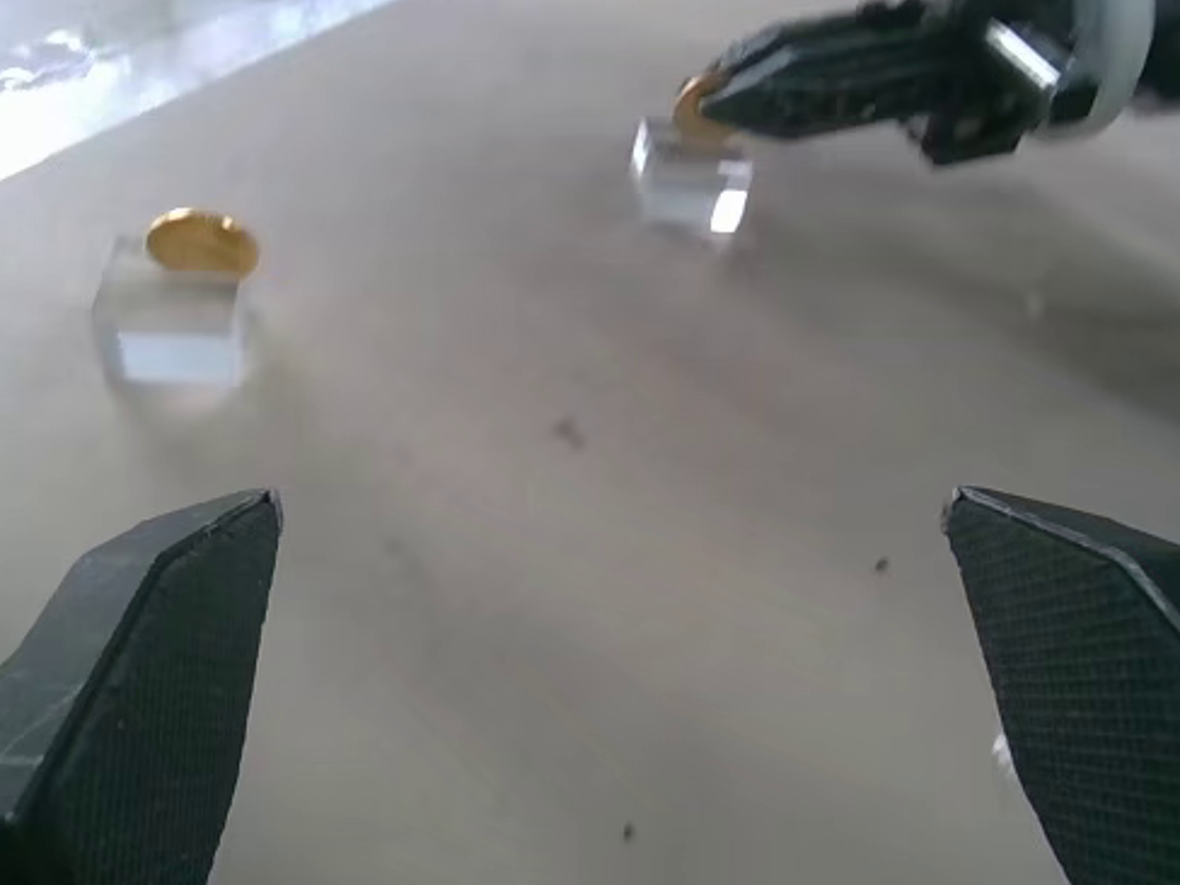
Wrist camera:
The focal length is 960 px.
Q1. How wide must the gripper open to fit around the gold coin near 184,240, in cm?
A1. 1.4 cm.

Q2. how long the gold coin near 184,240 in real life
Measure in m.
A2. 0.025 m.

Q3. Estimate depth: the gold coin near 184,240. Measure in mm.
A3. 221 mm.

